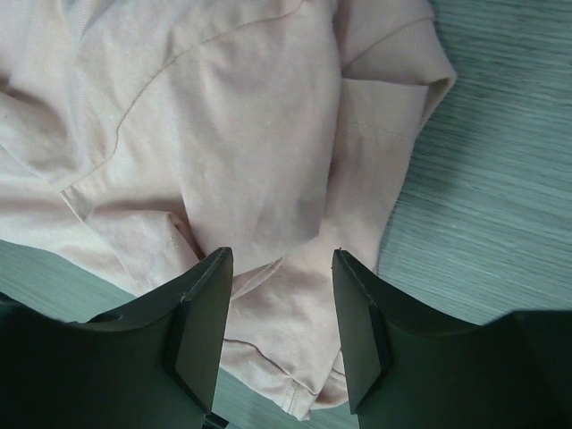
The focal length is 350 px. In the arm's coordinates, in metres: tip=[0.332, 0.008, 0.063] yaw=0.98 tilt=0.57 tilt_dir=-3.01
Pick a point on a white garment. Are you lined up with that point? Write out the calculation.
White garment: pixel (172, 127)
Where the gripper would land: (297, 235)
Gap right in the picture: about -0.064 m
Gap up in the picture: about 0.046 m
Picture right, in the arm's axes = (cos(yaw), sin(yaw)) = (cos(0.98), sin(0.98)) = (0.557, 0.830)
Picture up, in the arm's axes = (-sin(yaw), cos(yaw)) = (-0.830, 0.557)
Move = gap right * picture right + gap up * picture up = -0.064 * (0.557, 0.830) + 0.046 * (-0.830, 0.557) = (-0.074, -0.027) m
New position = tip + move = (0.332, 0.008) + (-0.074, -0.027) = (0.258, -0.019) m
Length of the move = sqrt((-0.074)^2 + (-0.027)^2) = 0.079 m
Lined up (within 0.02 m)? 0.079 >= 0.02, so no
